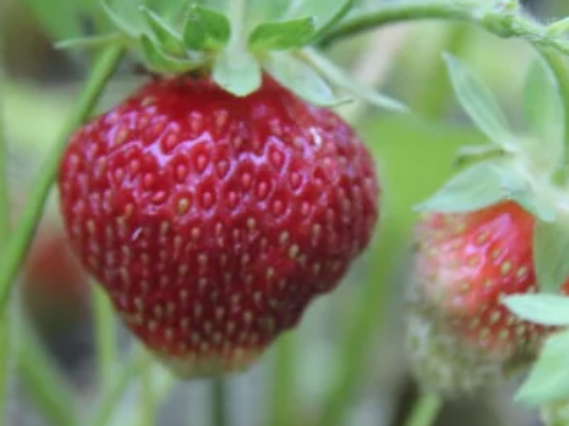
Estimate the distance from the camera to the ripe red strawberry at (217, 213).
around 21.9 cm
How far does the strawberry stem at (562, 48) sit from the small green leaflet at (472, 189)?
around 2.7 cm
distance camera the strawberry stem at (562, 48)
around 20.0 cm
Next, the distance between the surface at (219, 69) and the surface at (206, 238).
around 1.6 cm
